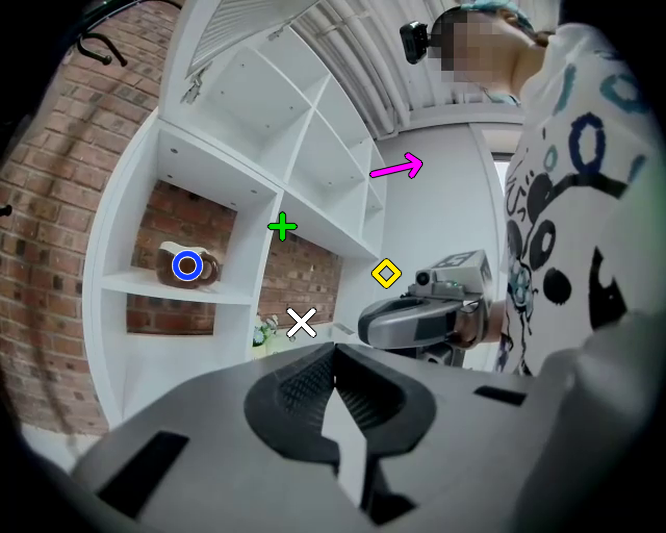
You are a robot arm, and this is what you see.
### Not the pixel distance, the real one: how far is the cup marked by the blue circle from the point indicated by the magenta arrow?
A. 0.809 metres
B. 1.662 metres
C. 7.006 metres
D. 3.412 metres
B

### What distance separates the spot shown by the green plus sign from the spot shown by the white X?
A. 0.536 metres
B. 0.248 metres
A

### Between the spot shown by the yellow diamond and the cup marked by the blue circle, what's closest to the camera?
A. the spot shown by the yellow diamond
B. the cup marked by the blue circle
B

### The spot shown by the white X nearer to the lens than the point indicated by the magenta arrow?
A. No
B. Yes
B

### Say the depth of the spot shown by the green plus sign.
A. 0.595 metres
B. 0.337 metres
A

